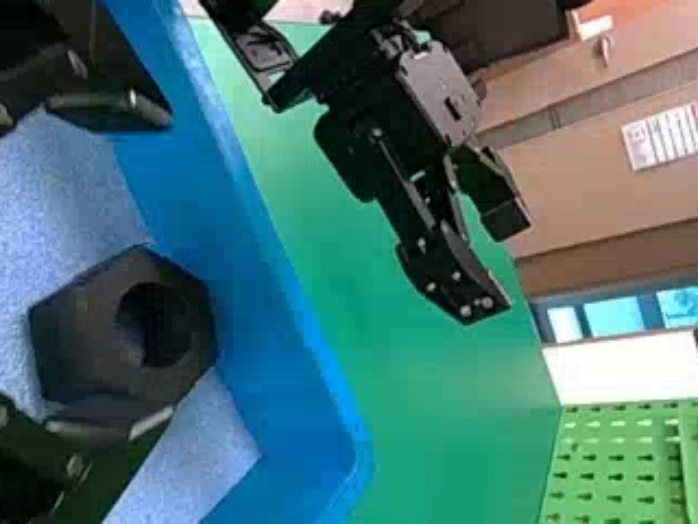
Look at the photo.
Prompt: Tell me how far into the scene the point at (190,311) sits, measured from the camera.
Response: 32.9 centimeters

Prompt: Using depth, how far is the point at (188,313) from the point at (190,311)?
Response: 0.2 centimeters

Prompt: Compared with the point at (219,108), is the point at (579,114) farther from the camera? Reply YES or NO.
Response: YES

